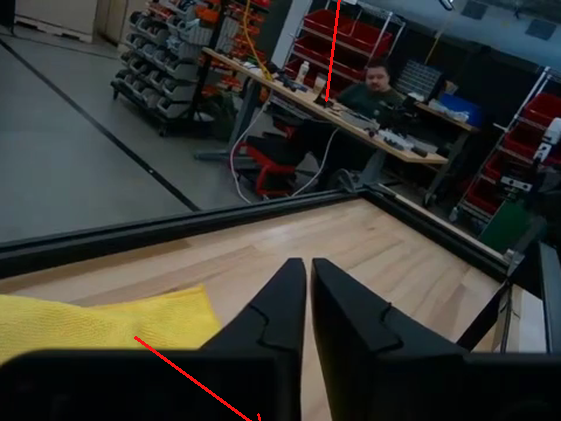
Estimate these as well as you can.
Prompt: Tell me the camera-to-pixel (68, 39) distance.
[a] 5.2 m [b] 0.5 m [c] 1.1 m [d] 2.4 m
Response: a

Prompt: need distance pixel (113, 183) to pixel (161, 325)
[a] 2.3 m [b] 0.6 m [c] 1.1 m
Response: a

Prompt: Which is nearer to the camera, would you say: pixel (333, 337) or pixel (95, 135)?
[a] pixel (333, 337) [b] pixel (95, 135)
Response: a

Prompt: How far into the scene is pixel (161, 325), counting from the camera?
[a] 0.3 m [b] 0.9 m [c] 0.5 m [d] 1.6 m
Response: a

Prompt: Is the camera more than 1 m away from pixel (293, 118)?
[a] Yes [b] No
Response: a

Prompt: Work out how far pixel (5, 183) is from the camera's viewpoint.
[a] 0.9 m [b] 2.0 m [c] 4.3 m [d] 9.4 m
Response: b

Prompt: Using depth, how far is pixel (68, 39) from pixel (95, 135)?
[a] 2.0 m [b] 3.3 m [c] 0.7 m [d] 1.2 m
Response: b

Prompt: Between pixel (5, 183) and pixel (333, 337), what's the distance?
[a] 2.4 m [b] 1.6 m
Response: a

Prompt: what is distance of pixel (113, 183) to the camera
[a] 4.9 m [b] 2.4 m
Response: b

